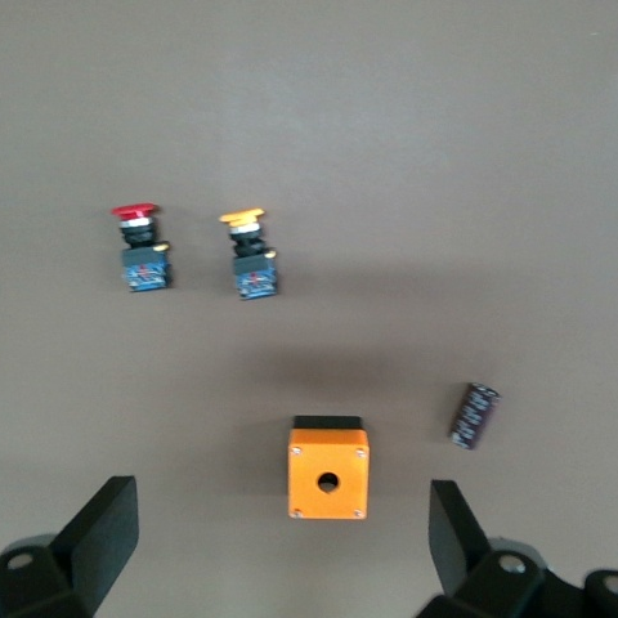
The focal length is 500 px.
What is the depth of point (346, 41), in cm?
43.1
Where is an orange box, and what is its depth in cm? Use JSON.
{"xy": [327, 457], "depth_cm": 46.1}
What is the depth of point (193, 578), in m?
0.563
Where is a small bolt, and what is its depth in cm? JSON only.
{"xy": [617, 585], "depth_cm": 9.5}
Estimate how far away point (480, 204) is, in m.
0.465
